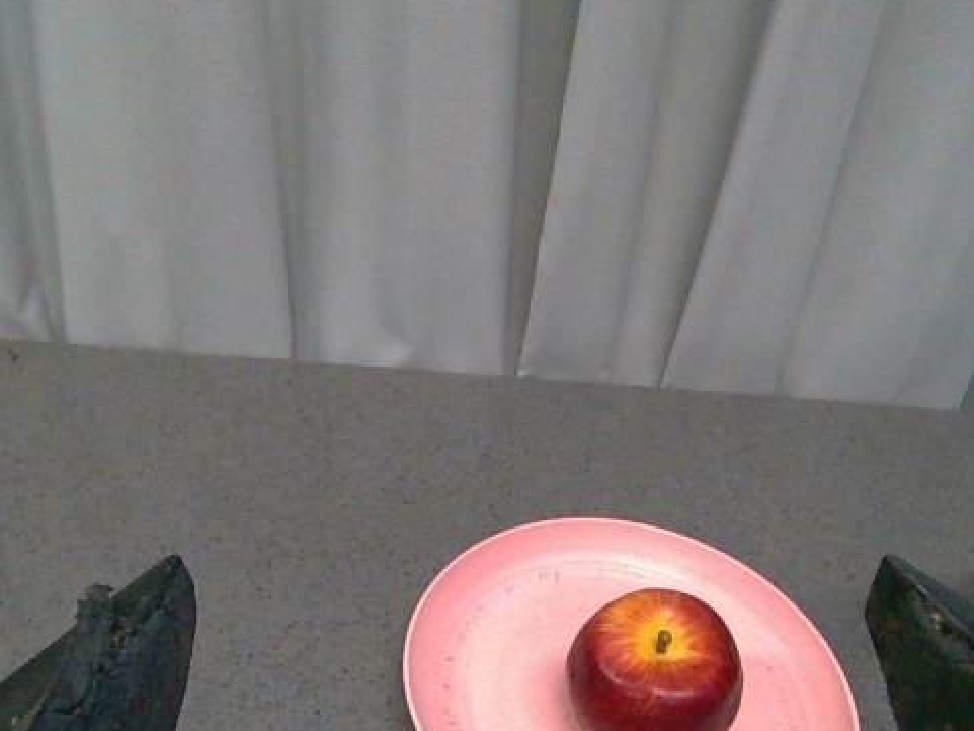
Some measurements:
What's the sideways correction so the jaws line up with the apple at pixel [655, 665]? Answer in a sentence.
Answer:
The off-center distance of the apple at pixel [655, 665] from the gripper centerline is 8.2 cm right.
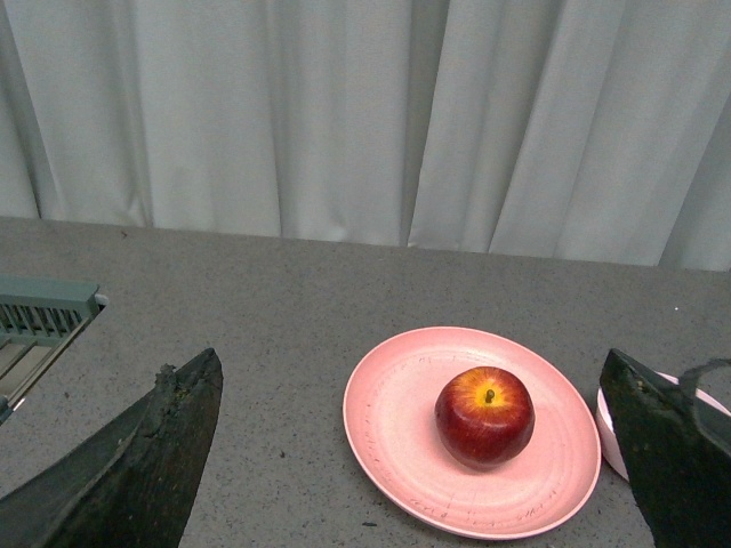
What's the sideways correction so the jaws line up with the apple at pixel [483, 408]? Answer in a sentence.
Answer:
The off-center distance of the apple at pixel [483, 408] from the gripper centerline is 8.4 cm right.
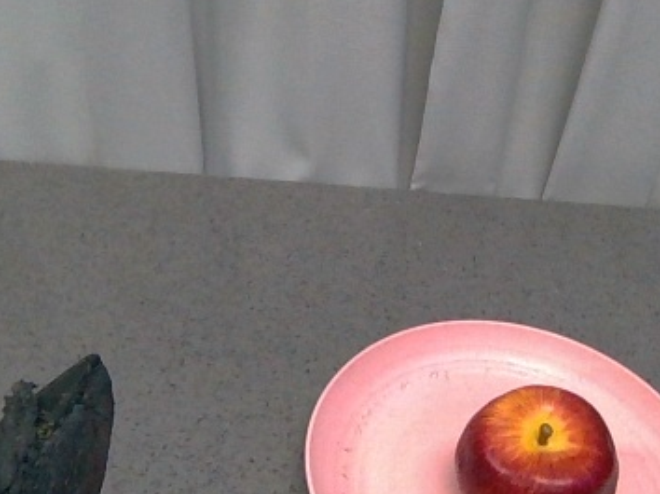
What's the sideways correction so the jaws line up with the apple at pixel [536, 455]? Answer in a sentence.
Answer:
The off-center distance of the apple at pixel [536, 455] from the gripper centerline is 8.2 cm right.
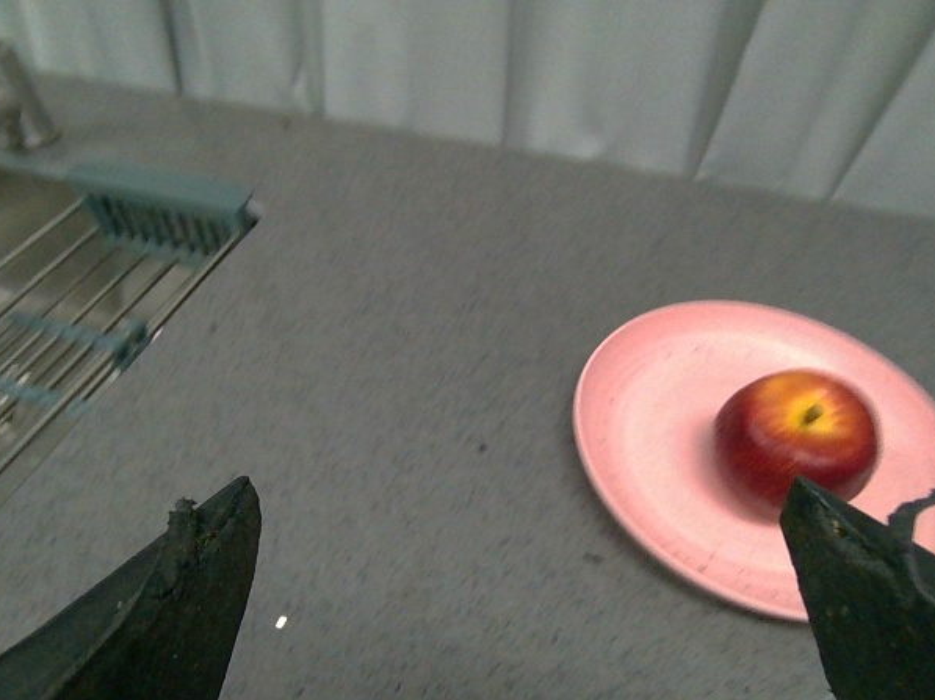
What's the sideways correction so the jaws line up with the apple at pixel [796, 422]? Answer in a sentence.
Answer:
The off-center distance of the apple at pixel [796, 422] from the gripper centerline is 16.4 cm right.
